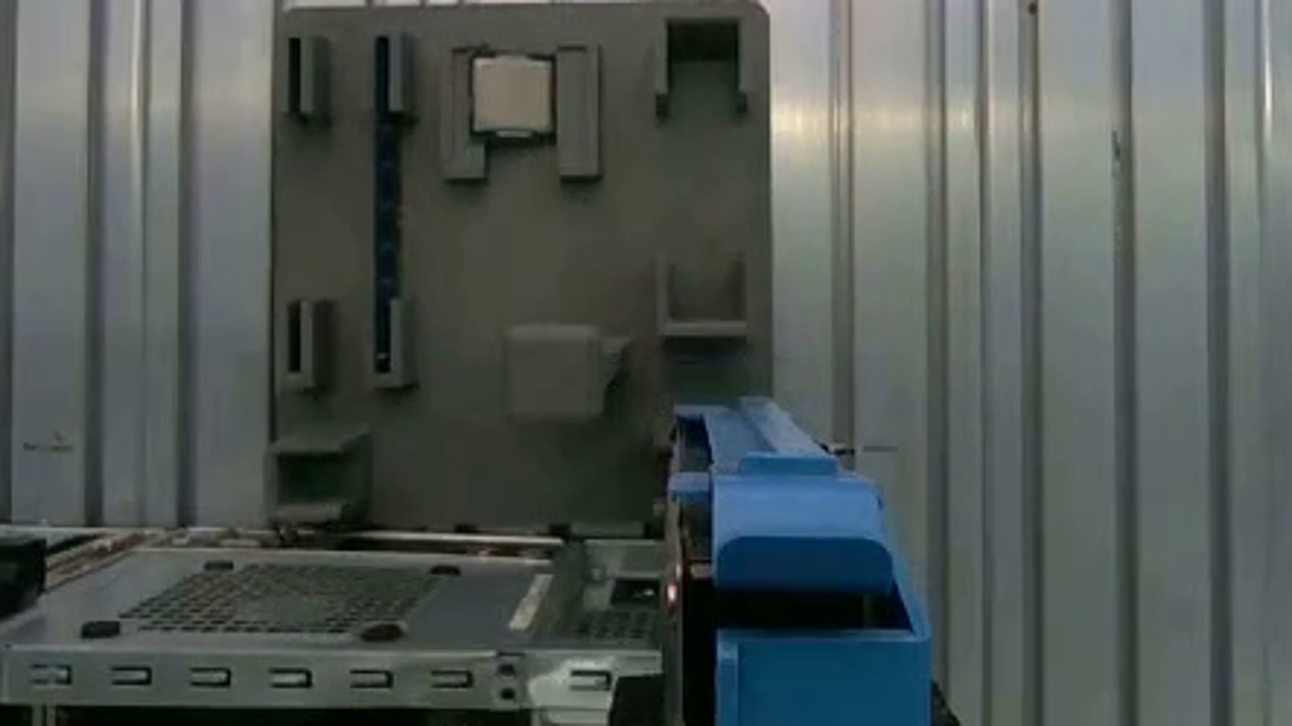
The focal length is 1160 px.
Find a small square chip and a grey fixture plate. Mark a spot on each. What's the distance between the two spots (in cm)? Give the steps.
Small square chip: at (514, 94), depth ≈ 47.8 cm
Grey fixture plate: at (526, 272), depth ≈ 48.4 cm
Offset in the image plane ≈ 7.3 cm
Depth offset = 48.4 - 47.8 = 0.6 cm
Distance = √(offset in the image plane² + depth offset²) = √(7.3² + 0.6²) = 7.3 cm
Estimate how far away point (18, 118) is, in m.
0.495
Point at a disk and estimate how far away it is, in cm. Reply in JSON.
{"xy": [797, 695], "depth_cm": 11.2}
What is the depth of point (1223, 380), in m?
0.489
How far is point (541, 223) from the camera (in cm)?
48.5
